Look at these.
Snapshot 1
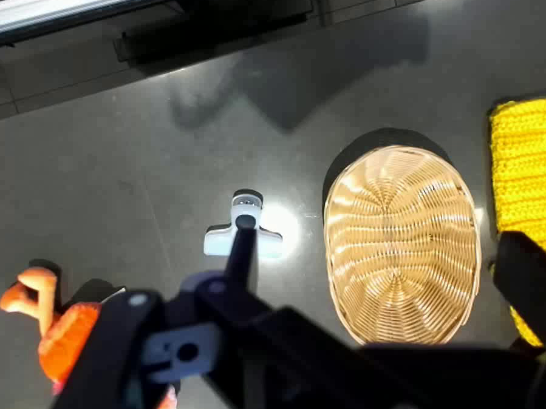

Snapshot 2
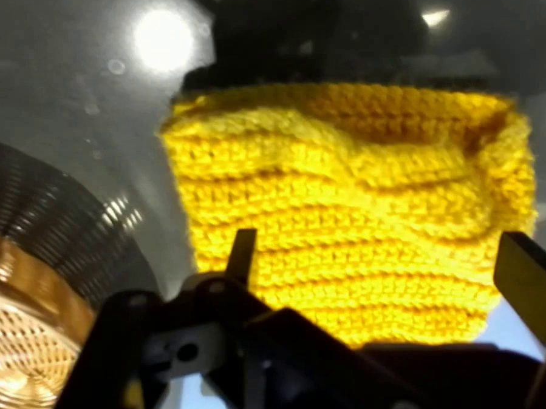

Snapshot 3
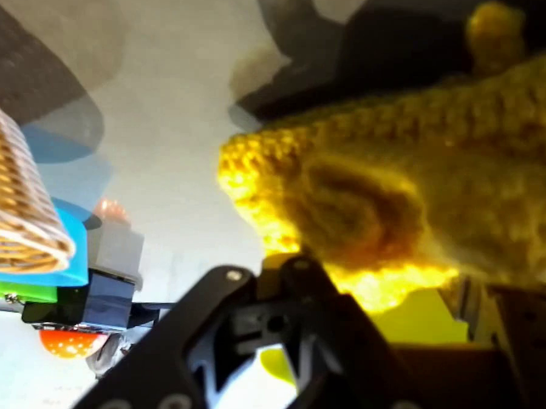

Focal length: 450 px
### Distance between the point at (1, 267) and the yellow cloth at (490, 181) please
Approximately 23.6 cm.

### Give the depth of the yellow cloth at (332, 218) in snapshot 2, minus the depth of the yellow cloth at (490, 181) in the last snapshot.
9.6 cm.

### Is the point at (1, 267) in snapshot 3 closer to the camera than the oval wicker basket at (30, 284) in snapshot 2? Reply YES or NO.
NO.

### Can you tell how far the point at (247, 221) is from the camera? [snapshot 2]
Approximately 19.6 cm.

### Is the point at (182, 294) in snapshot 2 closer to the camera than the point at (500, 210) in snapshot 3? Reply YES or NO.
NO.

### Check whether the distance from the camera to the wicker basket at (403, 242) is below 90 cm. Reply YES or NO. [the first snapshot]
YES.

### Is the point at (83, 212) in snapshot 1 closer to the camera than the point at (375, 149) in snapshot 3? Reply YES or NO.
NO.

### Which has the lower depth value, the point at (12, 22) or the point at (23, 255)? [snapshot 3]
The point at (12, 22).

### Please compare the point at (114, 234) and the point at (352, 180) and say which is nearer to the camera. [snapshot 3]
The point at (352, 180).

